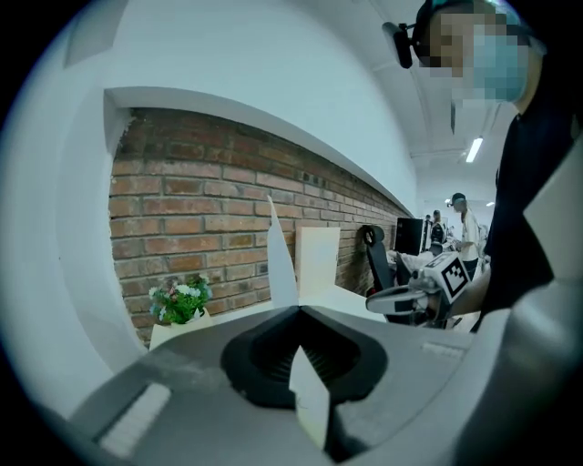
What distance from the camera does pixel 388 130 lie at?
3.343ft

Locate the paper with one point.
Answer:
[278, 250]

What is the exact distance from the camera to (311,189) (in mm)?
657

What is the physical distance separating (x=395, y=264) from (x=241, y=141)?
1854mm

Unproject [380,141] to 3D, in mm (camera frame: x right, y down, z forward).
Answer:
(674, -748, 856)

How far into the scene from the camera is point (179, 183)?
1.059 ft

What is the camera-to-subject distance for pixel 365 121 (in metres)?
0.683

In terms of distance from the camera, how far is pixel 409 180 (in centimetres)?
185.2

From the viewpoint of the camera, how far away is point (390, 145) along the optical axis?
41.21 inches

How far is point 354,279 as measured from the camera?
1.065 metres

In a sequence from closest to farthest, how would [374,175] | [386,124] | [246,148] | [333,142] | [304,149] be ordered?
1. [246,148]
2. [333,142]
3. [304,149]
4. [374,175]
5. [386,124]

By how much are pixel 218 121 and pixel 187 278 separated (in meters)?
0.527

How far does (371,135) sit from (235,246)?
1.064 metres

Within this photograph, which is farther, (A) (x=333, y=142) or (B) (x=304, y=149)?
(B) (x=304, y=149)

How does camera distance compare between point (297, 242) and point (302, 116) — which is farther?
point (297, 242)

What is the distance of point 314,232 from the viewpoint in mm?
579

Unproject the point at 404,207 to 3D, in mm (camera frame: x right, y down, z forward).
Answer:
(1614, -431, 1703)

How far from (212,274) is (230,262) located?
0.241ft
